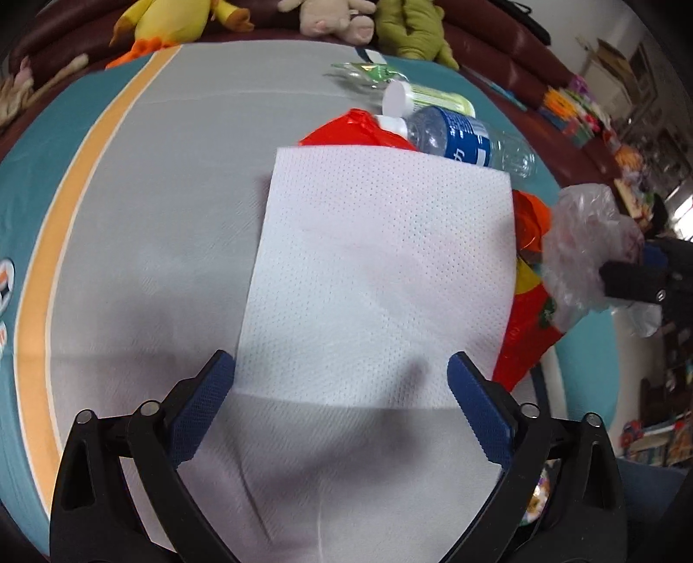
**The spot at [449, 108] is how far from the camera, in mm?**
207 millimetres

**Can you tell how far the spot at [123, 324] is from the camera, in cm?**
10.7 centimetres

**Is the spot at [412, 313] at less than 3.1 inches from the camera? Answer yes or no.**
no

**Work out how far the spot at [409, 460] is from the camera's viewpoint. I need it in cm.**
11.4 centimetres

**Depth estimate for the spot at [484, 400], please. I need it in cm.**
7.5 centimetres

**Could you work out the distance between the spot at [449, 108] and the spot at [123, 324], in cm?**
31.5 centimetres

